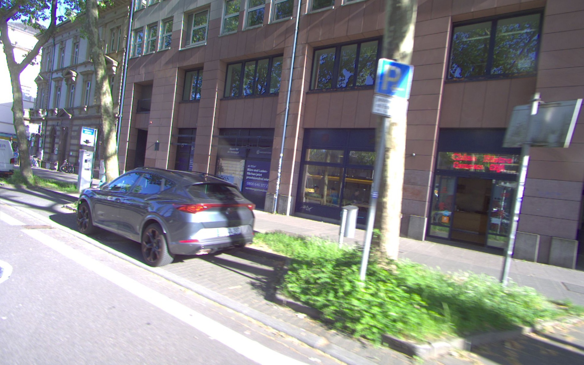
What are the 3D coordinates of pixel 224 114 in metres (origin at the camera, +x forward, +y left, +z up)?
(16.37, 3.73, 4.00)

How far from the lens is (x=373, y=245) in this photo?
172 inches

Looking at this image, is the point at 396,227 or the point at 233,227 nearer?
the point at 396,227

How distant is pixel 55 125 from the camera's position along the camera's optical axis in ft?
95.5

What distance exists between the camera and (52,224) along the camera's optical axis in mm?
6947

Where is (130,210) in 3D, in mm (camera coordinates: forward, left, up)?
(5208, 2816, -335)

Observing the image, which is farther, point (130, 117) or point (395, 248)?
point (130, 117)

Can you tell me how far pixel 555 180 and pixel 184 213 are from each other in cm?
964

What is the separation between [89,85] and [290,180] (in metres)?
22.3

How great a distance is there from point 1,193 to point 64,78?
2243 centimetres

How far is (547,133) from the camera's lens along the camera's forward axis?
187 inches

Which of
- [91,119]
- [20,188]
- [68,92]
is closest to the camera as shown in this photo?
[20,188]

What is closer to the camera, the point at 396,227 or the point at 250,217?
the point at 396,227

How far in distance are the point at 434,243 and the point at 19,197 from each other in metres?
14.1

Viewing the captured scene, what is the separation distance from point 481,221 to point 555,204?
6290 millimetres

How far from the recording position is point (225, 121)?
16262 millimetres

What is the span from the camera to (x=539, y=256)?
8.40 m

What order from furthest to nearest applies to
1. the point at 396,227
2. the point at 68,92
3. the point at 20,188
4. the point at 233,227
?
the point at 68,92 → the point at 20,188 → the point at 233,227 → the point at 396,227

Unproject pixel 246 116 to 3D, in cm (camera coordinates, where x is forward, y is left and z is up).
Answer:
(1545, 243, 369)

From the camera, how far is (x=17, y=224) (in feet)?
21.4

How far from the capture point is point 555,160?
832cm

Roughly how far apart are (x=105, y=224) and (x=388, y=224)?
515 centimetres

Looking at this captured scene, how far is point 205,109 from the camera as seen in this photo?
1669 cm
